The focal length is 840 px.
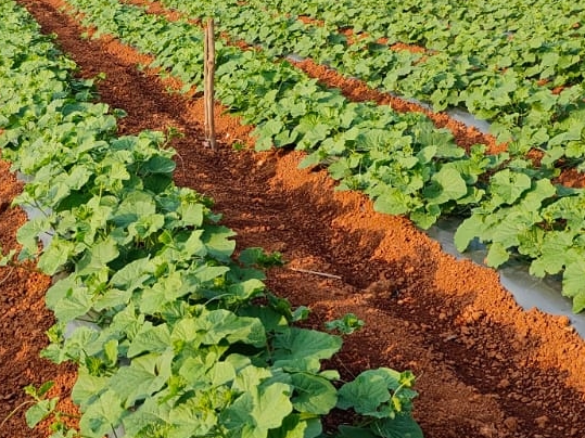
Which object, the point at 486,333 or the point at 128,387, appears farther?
the point at 486,333

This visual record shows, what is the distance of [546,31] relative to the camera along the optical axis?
11.4 m

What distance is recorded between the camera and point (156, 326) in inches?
114

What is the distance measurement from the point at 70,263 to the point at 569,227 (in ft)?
8.39

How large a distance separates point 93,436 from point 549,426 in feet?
6.52

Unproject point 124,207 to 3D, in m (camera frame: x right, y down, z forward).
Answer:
(-0.83, -0.05, 4.06)

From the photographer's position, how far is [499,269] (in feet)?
15.3

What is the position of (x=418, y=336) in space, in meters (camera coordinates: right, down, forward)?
(0.61, 0.59, 4.15)

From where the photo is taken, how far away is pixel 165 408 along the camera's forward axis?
2399 millimetres

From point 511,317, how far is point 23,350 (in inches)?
96.8

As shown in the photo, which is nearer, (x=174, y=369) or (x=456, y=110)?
(x=174, y=369)

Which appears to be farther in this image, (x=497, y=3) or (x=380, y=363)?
(x=497, y=3)

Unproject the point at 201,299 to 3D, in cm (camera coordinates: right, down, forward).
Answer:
(-36, 32, 321)

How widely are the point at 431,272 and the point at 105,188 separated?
192 centimetres

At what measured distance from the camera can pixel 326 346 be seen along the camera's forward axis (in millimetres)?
2887

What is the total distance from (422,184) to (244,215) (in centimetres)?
126

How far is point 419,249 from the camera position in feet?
16.7

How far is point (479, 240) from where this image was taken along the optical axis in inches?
195

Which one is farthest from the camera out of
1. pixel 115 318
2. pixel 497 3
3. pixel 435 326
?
pixel 497 3

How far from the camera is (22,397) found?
351 centimetres

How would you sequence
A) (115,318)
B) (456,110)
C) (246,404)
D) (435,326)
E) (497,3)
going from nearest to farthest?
(246,404), (115,318), (435,326), (456,110), (497,3)

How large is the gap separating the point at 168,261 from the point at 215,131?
4.94 metres

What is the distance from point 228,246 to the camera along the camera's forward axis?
376 centimetres
